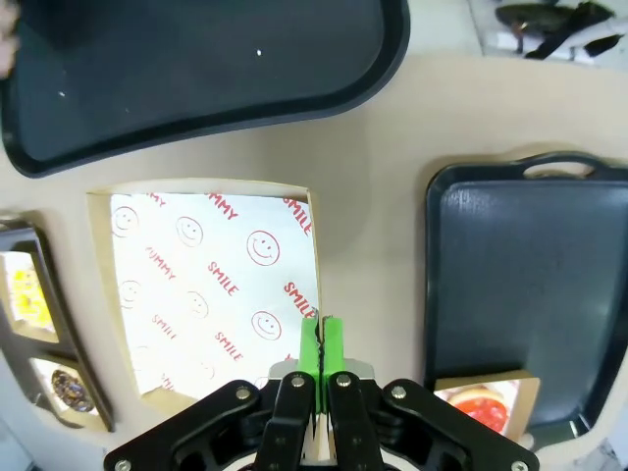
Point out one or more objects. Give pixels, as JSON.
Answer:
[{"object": "box", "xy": [211, 285]}]

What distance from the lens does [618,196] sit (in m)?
0.290

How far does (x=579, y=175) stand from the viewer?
291 mm

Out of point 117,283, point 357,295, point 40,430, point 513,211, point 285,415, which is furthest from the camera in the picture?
point 40,430

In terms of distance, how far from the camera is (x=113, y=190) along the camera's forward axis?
1.182 ft

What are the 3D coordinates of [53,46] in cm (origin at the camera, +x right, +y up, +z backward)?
(-33.7, 25.0, -31.0)

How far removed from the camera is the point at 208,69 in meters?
0.305

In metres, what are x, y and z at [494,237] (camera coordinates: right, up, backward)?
(0.173, 0.006, -0.324)

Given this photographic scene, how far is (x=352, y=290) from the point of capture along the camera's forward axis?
363mm

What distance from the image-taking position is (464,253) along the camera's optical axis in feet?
1.090

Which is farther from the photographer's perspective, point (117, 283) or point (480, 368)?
point (117, 283)

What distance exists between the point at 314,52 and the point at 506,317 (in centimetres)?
33.3

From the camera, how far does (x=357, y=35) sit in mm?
278

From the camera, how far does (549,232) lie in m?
0.313

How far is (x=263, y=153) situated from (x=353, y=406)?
0.901 feet

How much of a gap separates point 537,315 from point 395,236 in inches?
7.50

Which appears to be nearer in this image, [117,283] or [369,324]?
[369,324]

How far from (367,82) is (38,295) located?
50.9 cm
